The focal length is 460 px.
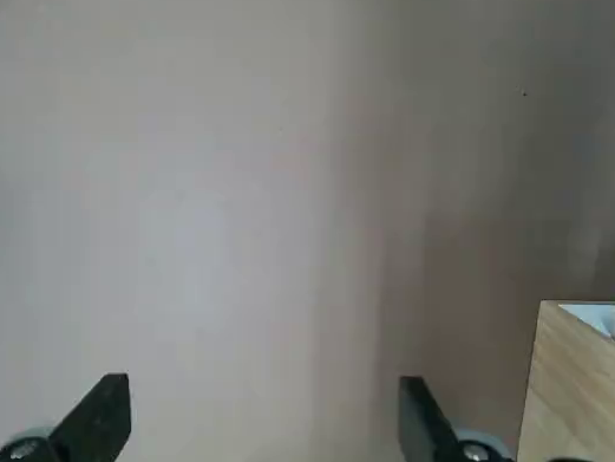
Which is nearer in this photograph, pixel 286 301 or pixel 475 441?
pixel 475 441

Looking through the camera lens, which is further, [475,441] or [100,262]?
[100,262]

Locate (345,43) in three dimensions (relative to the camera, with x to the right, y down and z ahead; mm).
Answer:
(44, -221, 541)

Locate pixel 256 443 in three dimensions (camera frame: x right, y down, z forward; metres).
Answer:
(-0.072, 0.302, 0.643)

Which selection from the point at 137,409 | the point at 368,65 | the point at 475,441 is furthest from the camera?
the point at 137,409

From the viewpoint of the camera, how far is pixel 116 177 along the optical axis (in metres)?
0.564

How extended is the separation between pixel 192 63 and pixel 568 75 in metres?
0.448

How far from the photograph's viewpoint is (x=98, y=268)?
1.925ft

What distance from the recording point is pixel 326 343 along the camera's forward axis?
0.615 metres

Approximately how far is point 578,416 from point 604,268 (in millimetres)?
195

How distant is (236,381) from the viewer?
2.042 ft

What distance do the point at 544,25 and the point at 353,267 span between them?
0.365 metres

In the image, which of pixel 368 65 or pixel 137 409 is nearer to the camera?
pixel 368 65

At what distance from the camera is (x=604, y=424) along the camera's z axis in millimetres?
491

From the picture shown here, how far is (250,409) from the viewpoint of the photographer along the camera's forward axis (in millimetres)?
632

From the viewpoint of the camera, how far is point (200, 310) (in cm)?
60.1

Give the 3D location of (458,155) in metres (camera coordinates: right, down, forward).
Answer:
(0.186, -0.093, 0.570)

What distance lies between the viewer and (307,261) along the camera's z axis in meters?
0.592

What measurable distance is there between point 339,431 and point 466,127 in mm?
442

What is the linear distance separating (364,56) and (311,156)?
0.436ft

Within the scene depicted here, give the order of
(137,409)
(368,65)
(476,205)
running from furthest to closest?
(137,409) → (476,205) → (368,65)

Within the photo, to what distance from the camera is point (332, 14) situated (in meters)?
0.534

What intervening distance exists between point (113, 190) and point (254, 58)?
0.239 m
